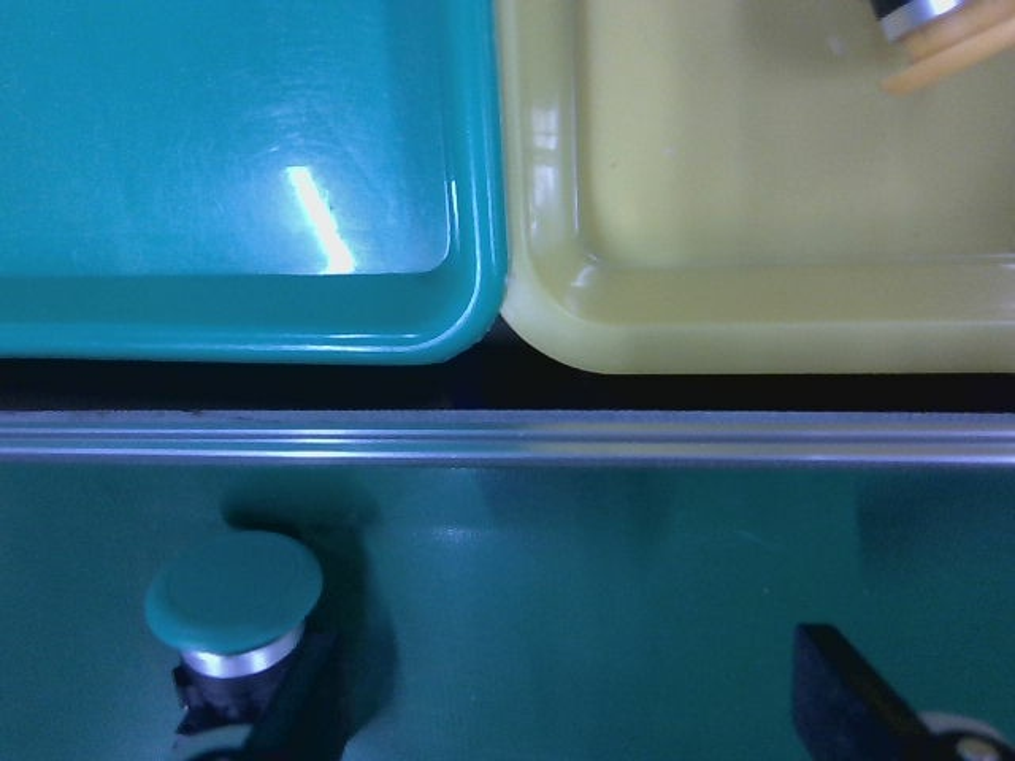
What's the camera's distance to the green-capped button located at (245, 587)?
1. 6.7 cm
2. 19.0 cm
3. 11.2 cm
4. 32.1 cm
2

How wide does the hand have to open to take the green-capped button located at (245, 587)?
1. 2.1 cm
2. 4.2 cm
2

